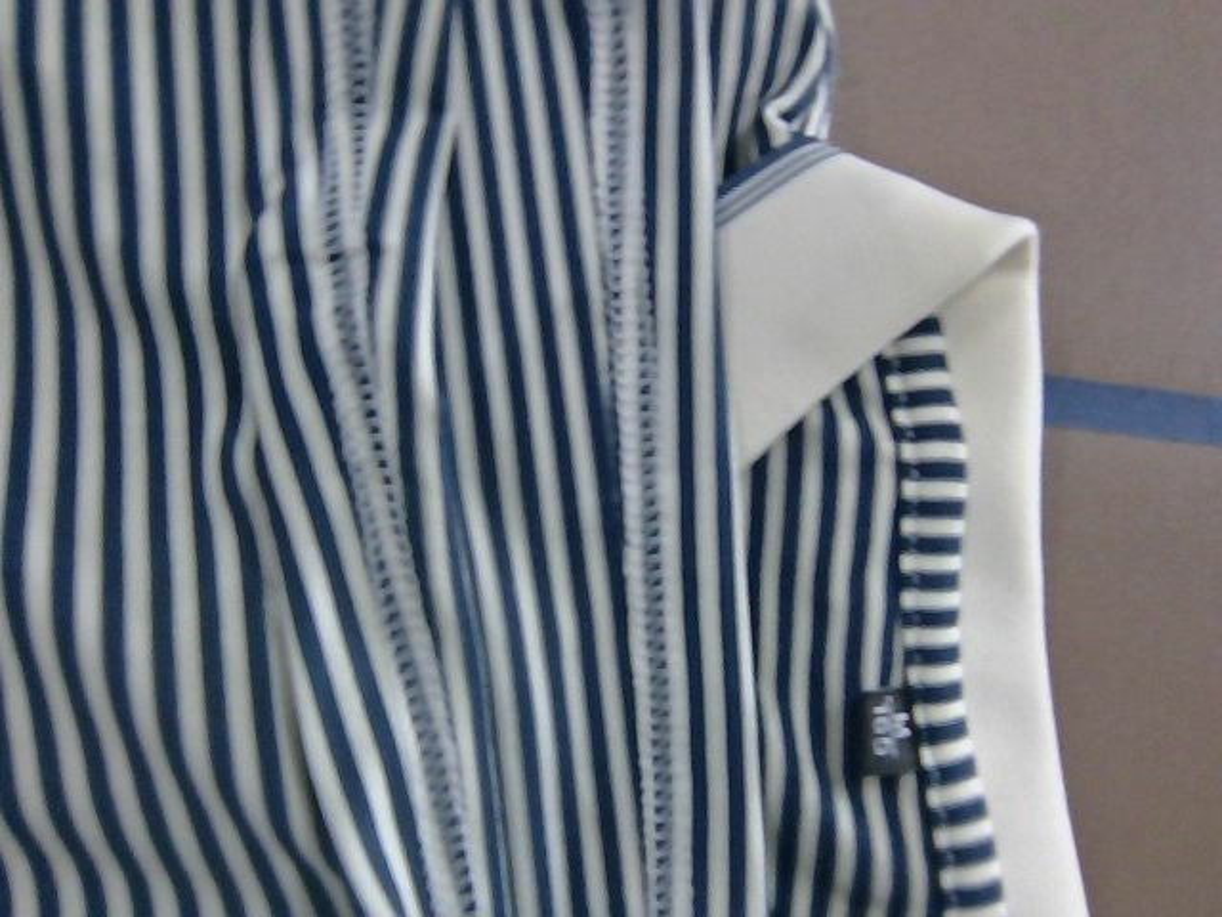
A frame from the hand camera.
Question: Sanity check: how long is the small dark size tag seen at column 888, row 753 really, in centimetres? Number only.
Answer: 1.5

Question: What's the camera depth reading for the small dark size tag seen at column 888, row 753, in centimetres? Number only.
Answer: 15.9

